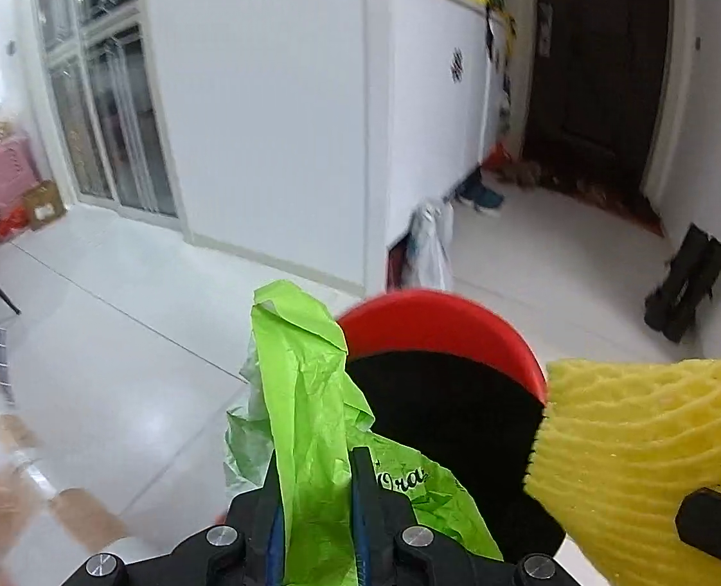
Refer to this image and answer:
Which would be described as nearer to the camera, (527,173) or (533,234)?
(533,234)

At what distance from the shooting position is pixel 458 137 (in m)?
1.463

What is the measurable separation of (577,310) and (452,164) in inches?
28.14

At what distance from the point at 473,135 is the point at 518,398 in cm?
163.8

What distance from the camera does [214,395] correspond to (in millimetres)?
958

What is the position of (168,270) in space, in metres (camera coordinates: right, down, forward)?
(-0.745, -0.110, 1.431)

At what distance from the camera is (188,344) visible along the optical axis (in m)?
1.105

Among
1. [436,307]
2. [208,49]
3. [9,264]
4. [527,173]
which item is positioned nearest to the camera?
[436,307]

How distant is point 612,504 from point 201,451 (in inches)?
36.13

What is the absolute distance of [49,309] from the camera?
1253mm

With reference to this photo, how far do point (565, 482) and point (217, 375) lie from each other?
3.368 feet

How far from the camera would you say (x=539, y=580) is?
0.186 feet

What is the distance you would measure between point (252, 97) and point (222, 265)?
65.9cm

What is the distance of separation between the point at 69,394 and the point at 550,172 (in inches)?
109.08

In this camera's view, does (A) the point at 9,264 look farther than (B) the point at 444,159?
Yes

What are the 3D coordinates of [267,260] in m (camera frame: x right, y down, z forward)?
(-0.331, -0.122, 1.410)

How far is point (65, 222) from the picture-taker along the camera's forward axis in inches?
75.44

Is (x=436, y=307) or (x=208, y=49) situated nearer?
(x=436, y=307)

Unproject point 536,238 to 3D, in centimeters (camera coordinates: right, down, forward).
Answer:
(80.6, -27.3, 169.2)

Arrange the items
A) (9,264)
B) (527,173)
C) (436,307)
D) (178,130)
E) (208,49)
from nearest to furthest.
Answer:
(436,307) → (208,49) → (178,130) → (9,264) → (527,173)

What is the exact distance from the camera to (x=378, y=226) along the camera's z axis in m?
1.110

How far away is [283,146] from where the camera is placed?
1090mm

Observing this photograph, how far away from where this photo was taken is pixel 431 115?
1.146 meters
